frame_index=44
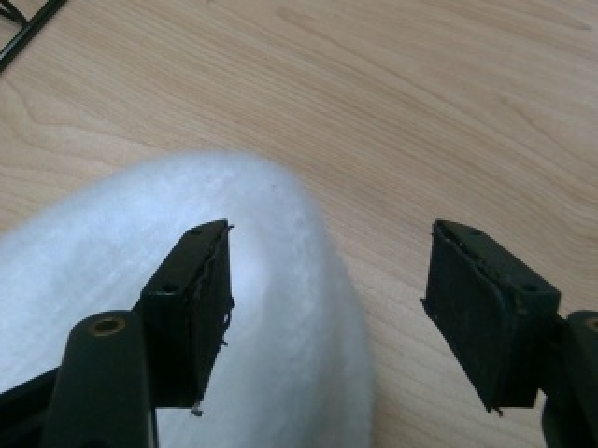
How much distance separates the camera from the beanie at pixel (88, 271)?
16.8 cm.
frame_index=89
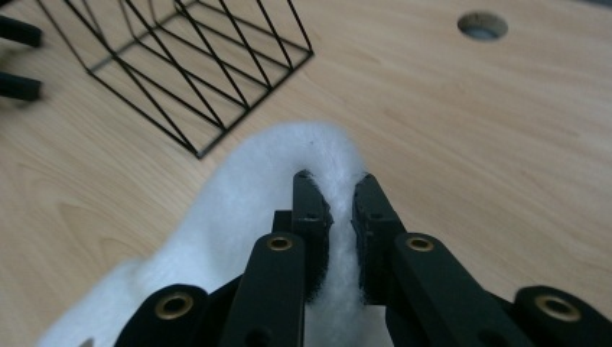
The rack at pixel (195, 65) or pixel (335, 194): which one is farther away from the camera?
The rack at pixel (195, 65).
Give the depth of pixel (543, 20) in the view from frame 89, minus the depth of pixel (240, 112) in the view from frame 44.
13.5 cm.
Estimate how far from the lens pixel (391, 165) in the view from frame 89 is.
25.1 cm.
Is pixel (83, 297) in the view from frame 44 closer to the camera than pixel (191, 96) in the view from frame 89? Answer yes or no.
Yes.
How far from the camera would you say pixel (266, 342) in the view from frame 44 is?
15.9 cm.
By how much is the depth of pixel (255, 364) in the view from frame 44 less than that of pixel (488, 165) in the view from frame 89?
8.8 cm.
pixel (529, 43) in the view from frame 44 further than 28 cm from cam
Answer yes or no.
No.
